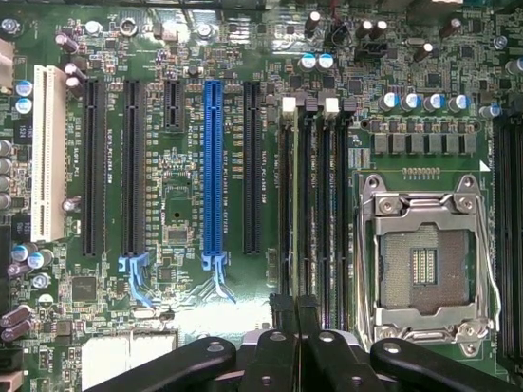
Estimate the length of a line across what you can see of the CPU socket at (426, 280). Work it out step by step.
Real span ≈ 8.4 cm
Edge pixels: (426, 341), (428, 191)
Span in pixels = √((428 − 426)² + (341 − 191)²) = 150 px
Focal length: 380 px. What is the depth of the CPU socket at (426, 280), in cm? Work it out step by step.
Depth = focal length × real span / span in pixels = 380 × 8.4 / 150 = 21.3 cm
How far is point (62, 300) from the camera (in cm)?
19.4
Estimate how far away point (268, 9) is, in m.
0.210
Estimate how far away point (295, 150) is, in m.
0.198
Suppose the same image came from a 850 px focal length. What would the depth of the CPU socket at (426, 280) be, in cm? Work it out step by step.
Depth = focal length × real span / span in pixels = 850 × 8.4 / 150 = 47.6 cm
